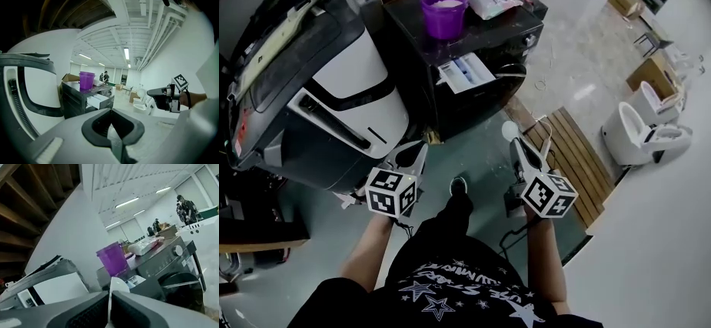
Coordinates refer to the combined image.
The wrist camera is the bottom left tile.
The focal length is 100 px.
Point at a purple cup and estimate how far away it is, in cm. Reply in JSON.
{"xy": [112, 258], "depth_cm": 57.7}
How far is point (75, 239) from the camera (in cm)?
181.6
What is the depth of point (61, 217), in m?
1.774
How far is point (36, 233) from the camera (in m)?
1.490
